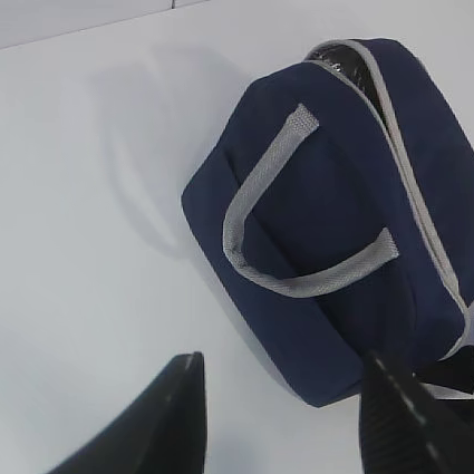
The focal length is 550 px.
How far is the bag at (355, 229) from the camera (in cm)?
38.1
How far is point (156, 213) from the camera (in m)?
0.535
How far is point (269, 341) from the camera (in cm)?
47.5
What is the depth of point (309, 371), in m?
0.448
